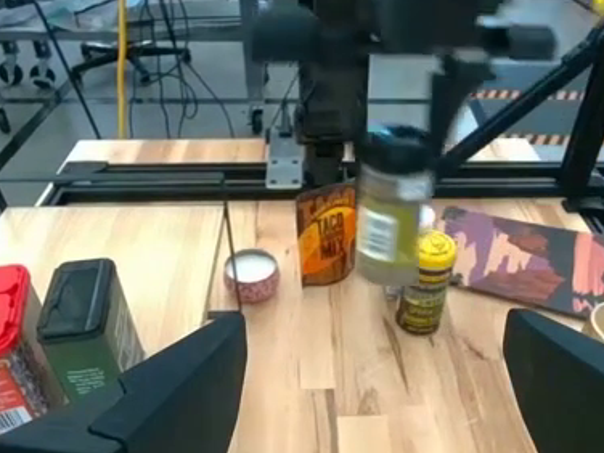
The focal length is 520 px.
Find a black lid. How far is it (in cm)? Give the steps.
Position in the image: (77, 302)
Opposite edges: (46, 297), (109, 305)
Apparent size = √((109 − 46)² + (305 − 297)²) = 64 px
Physical size ≈ 3.3 cm
Distance = focal length × physical size / apparent size = 520 × 3.3 / 64 = 26.8 cm
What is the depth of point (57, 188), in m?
0.722
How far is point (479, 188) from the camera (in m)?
0.755
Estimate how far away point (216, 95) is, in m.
2.650
